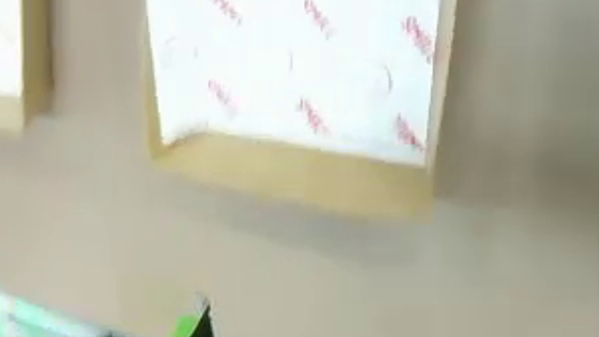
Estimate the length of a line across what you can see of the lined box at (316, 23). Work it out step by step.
True size ≈ 12.7 cm
Edge pixels: (147, 6), (452, 37)
Size in the image = √((452 - 147)² + (37 - 6)²) = 307 px
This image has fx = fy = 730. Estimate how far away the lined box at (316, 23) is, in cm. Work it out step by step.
Depth = focal length × true size / size in the image = 730 × 12.7 / 307 = 30.2 cm
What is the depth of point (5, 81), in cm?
34.6
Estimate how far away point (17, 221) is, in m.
0.38
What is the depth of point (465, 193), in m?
0.30
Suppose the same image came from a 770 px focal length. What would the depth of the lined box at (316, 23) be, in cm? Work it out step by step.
Depth = focal length × true size / size in the image = 770 × 12.7 / 307 = 31.9 cm
